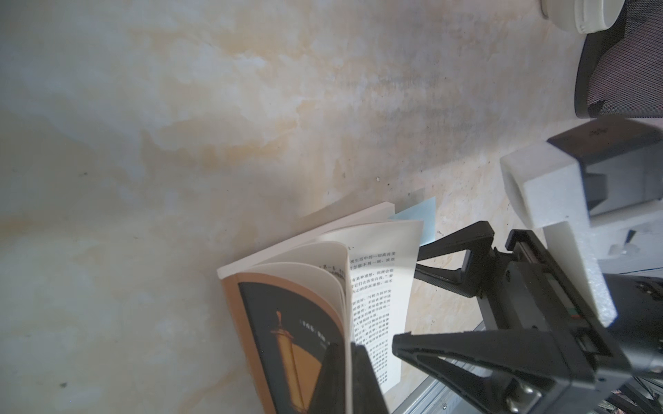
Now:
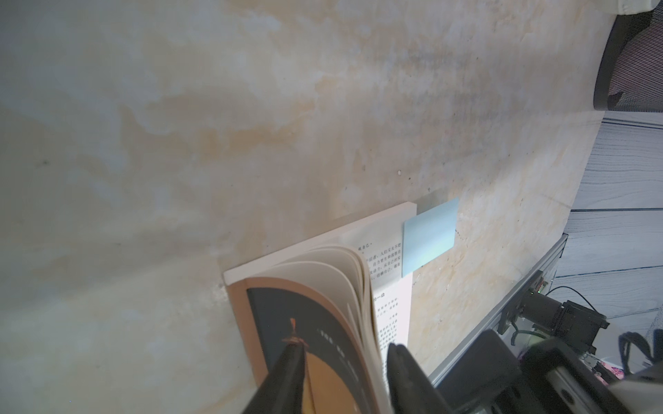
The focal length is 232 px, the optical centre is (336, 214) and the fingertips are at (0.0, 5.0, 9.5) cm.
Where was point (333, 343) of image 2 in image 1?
[318, 334]
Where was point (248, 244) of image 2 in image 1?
[241, 240]
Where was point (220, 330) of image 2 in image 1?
[218, 317]
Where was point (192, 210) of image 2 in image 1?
[195, 210]
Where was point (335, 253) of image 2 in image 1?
[319, 248]
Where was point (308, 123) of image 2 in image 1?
[291, 138]
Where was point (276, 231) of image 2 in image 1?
[266, 230]
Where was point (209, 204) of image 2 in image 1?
[208, 205]
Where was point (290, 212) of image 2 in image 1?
[278, 213]
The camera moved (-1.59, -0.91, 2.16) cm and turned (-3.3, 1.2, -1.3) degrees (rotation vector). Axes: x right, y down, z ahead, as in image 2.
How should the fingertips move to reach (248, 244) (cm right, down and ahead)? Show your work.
In image 1: (241, 240)
Lens distortion: small
Without the rotation = (241, 240) rotated by (3.3, -1.2, 1.3) degrees = (235, 224)
Parallax in y = 224 - 244 = -20 px
Pixels from centre = 224 - 214 = 10 px
Depth = (focal length * move down - pixels from centre * move ahead) / parallax = (232 * (-0.91) - 10 * 2.16) / (-20) = (-211.12 - 21.6) / (-20) = -232.72 / (-20) = 11.6 cm
Right of the camera = (x - centre x) * depth / focal length = (248 - 336) * 11.6 / 232 = -4.4 cm
Down from the camera = (y - centre y) * depth / focal length = (244 - 214) * 11.6 / 232 = 1.5 cm
Offset = (right, down, depth) - fingertips = (-4.4, 1.5, 11.6) - (0.0, 5.0, 9.5) = (-4.4, -3.5, 2.1) cm
If I closed now, would that point be between the fingertips? no
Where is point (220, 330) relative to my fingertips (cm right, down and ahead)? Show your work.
In image 1: (218, 317)
Lens distortion: small
Without the rotation = (218, 317) rotated by (3.3, -1.2, 1.3) degrees = (213, 300)
Parallax in y = 300 - 330 = -30 px
Pixels from centre = 300 - 214 = 86 px
Depth = (focal length * move down - pixels from centre * move ahead) / parallax = (232 * (-0.91) - 86 * 2.16) / (-30) = (-211.12 - 185.76) / (-30) = -396.88 / (-30) = 13.2 cm
Right of the camera: about -6.6 cm
Down from the camera: about 6.2 cm
Offset = (right, down, depth) - fingertips = (-6.6, 6.2, 13.2) - (0.0, 5.0, 9.5) = (-6.6, 1.2, 3.7) cm
If I closed now, would that point be between the fingertips? no
